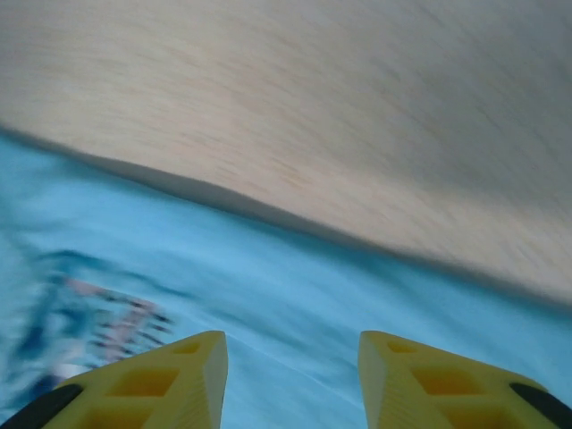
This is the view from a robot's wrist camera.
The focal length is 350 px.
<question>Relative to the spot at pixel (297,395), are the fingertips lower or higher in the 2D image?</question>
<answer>The fingertips are higher in the 2D image.</answer>
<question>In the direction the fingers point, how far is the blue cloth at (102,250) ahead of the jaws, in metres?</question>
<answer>Looking down the gripper's axis, the fingertips are behind the blue cloth at (102,250) by 0.126 m.</answer>
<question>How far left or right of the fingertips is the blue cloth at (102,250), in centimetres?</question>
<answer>The off-center distance of the blue cloth at (102,250) from the gripper centerline is 12.3 cm left.</answer>
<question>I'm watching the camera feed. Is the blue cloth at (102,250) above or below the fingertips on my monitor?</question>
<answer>The blue cloth at (102,250) appears above the fingertips in the frame.</answer>
